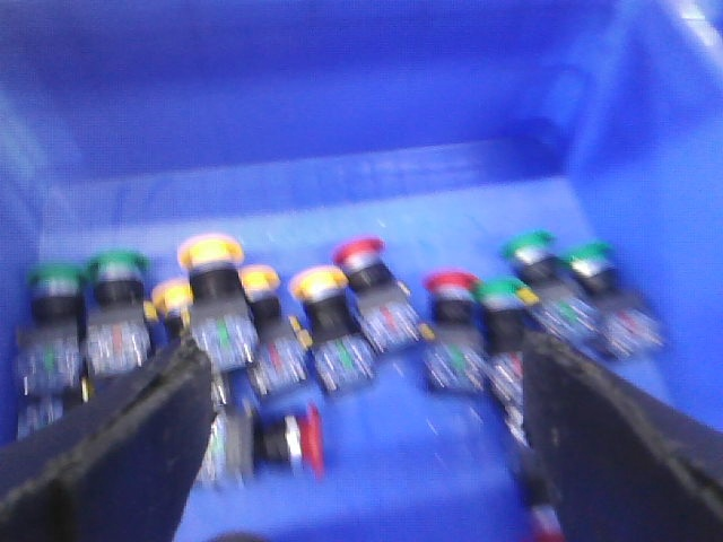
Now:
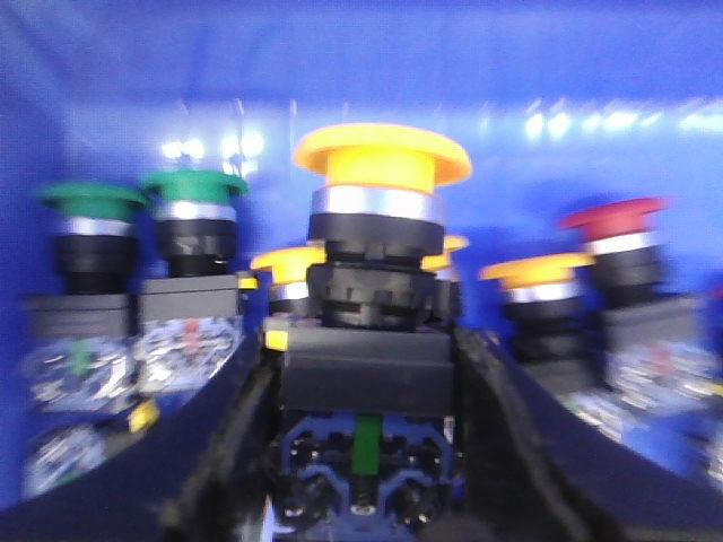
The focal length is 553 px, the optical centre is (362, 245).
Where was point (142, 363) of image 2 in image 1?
[87, 358]
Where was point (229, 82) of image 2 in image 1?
[138, 213]
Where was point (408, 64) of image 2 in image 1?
[244, 193]
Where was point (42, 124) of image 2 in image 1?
[26, 243]
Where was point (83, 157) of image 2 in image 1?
[48, 263]
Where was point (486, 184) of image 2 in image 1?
[294, 249]
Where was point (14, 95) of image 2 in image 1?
[12, 225]
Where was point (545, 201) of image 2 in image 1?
[328, 254]
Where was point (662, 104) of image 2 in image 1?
[388, 197]
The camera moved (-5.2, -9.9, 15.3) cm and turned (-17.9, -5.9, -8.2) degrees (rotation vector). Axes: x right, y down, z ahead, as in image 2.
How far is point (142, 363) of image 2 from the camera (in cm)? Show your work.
Same point in image 1: (87, 358)
Lens distortion: small
Corrected for the turn = (87, 358) rotated by (17.9, 5.9, 8.2) degrees = (155, 148)
Disparity in y = 148 - 363 = -215 px
Pixels from centre = 148 - 245 = -97 px
Depth = (focal length * move down - pixels from centre * move ahead) / disparity = (553 * (-9.9) - (-97) * 15.3) / (-215) = (-5474.7 - (-1484.1)) / (-215) = -3990.6 / (-215) = 18.6 cm
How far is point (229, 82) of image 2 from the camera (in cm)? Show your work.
Same point in image 1: (138, 213)
Lens distortion: small
Corrected for the turn = (138, 213) rotated by (17.9, 5.9, 8.2) degrees = (207, 5)
Disparity in y = 5 - 82 = -77 px
Pixels from centre = 5 - 245 = -240 px
Depth = (focal length * move down - pixels from centre * move ahead) / disparity = (553 * (-9.9) - (-240) * 15.3) / (-77) = (-5474.7 - (-3672)) / (-77) = -1802.7 / (-77) = 23.4 cm
